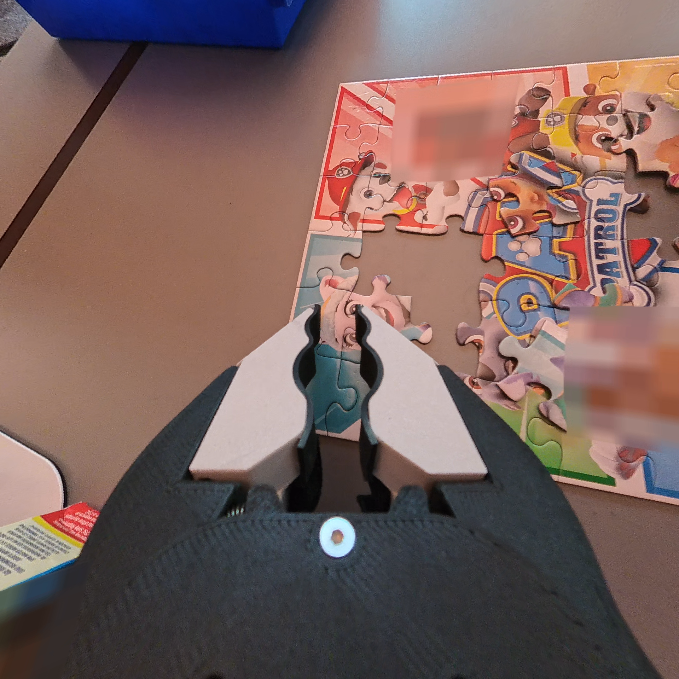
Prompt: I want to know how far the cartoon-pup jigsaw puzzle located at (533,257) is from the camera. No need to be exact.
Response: roughly 14 cm

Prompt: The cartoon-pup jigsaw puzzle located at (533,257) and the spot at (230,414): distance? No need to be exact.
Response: roughly 16 cm

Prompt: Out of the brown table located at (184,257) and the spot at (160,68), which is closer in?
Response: the brown table located at (184,257)

